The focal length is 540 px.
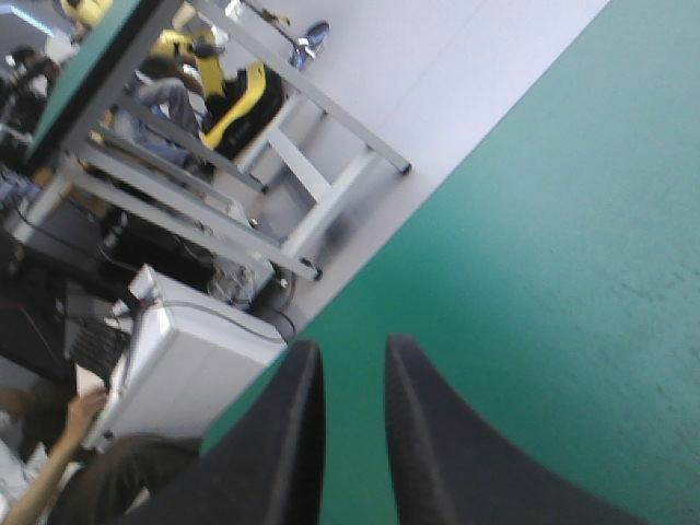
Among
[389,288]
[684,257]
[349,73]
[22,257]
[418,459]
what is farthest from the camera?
[349,73]

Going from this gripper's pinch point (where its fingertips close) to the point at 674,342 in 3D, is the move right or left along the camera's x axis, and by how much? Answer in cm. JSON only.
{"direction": "right", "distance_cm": 22.2}

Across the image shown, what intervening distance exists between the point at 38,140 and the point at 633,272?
65.34 inches

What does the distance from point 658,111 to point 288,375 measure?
1.605ft

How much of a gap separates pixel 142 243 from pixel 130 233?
7.4 cm

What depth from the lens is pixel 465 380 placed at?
1.553 ft

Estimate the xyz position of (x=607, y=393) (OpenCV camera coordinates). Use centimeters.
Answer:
(18.5, 11.1, 38.6)

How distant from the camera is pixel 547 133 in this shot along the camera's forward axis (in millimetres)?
554

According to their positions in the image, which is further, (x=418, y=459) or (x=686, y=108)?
(x=686, y=108)

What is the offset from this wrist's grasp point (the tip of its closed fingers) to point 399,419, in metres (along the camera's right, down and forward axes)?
(0.008, 0.000, -0.026)

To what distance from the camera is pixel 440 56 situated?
2.40 metres

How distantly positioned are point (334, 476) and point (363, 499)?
46mm

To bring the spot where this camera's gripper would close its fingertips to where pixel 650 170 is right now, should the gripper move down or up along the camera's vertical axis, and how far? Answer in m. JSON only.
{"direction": "up", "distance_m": 0.086}

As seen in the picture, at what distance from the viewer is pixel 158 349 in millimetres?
1448

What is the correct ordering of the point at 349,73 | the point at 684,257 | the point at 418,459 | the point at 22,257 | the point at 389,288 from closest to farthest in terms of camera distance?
the point at 418,459, the point at 684,257, the point at 389,288, the point at 22,257, the point at 349,73

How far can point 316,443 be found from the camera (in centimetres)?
10.2

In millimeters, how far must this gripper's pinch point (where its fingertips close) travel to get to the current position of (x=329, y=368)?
498

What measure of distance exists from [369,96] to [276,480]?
8.963 feet

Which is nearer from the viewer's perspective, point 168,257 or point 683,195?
point 683,195

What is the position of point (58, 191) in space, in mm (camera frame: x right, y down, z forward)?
(-970, -148, 1844)

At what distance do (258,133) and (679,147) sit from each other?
3135 millimetres

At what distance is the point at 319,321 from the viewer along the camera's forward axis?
26.03 inches

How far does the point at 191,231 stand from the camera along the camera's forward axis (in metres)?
2.08

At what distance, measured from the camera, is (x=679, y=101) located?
0.47 metres

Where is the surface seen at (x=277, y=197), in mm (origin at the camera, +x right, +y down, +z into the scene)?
(-369, -206, 2908)

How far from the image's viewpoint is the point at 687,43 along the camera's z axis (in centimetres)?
48.9

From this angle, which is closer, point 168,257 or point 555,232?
point 555,232
